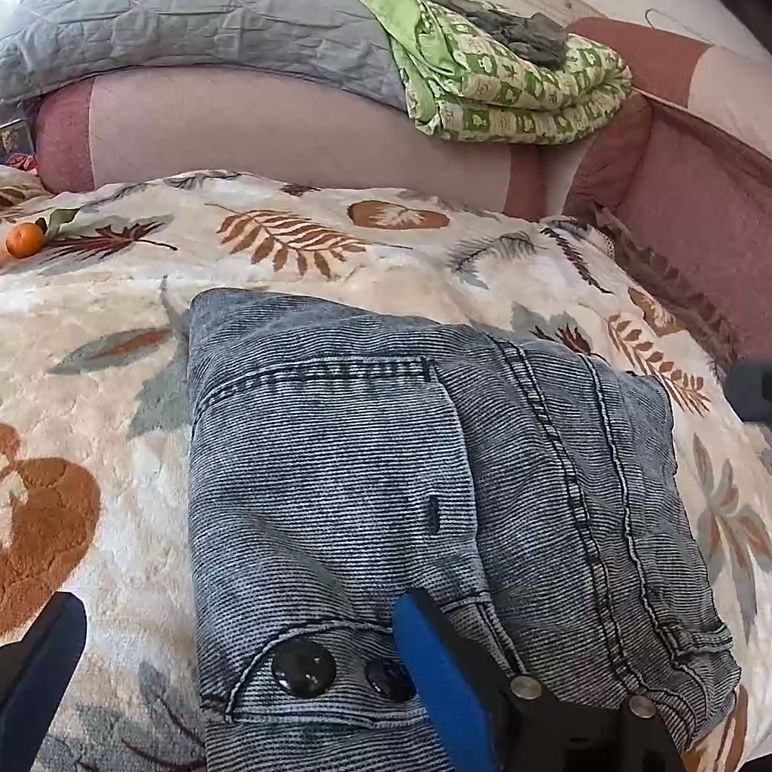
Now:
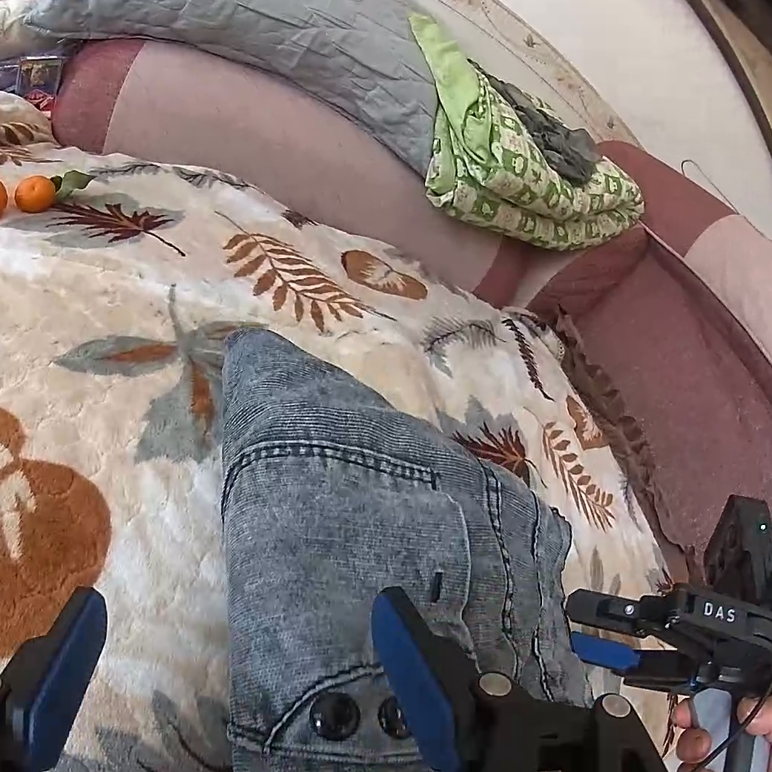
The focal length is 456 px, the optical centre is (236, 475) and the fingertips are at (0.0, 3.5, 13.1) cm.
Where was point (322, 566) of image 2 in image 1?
[279, 511]
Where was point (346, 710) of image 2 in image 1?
[317, 662]
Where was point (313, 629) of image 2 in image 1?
[273, 575]
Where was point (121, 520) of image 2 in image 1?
[111, 496]
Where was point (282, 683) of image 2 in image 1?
[240, 636]
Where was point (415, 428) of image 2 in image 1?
[392, 323]
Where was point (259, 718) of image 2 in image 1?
[220, 682]
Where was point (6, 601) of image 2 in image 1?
out of view
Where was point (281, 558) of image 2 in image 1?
[229, 507]
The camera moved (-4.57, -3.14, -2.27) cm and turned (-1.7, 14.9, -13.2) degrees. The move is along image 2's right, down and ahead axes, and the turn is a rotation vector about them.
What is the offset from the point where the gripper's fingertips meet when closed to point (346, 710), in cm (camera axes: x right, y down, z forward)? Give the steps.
In image 1: (317, 662)
Lens distortion: large, but it has little effect on this depth
With the camera's turn undone = (317, 662) rotated by (1.7, -14.9, 13.2) degrees = (156, 646)
Disparity in x = 156 - 346 = -190 px
Pixels from centre = 156 - 236 = -80 px
Depth = (focal length * move right - pixels from centre * move ahead) / disparity = (456 * (-4.57) - (-80) * (-2.27)) / (-190) = (-2083.92 - 181.6) / (-190) = -2265.52 / (-190) = 11.9 cm
Right of the camera ~ 3.3 cm
Down from the camera ~ 6.9 cm
From the fingertips = (right, down, depth) - fingertips = (3.3, 6.9, 11.9) - (0.0, 3.5, 13.1) = (3.3, 3.4, -1.2) cm
Is that point where the fingertips would close? no
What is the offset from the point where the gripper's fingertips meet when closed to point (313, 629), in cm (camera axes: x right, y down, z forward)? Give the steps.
In image 1: (273, 575)
Lens distortion: small
With the camera's turn undone = (273, 575) rotated by (1.7, -14.9, 13.2) degrees = (132, 555)
Disparity in x = 132 - 313 = -181 px
Pixels from centre = 132 - 236 = -104 px
Depth = (focal length * move right - pixels from centre * move ahead) / disparity = (456 * (-4.57) - (-104) * (-2.27)) / (-181) = (-2083.92 - 236.08) / (-181) = -2320 / (-181) = 12.8 cm
Right of the camera ~ 2.3 cm
Down from the camera ~ 4.5 cm
From the fingertips = (right, down, depth) - fingertips = (2.3, 4.5, 12.8) - (0.0, 3.5, 13.1) = (2.3, 1.0, -0.3) cm
Is that point where the fingertips would close? maybe
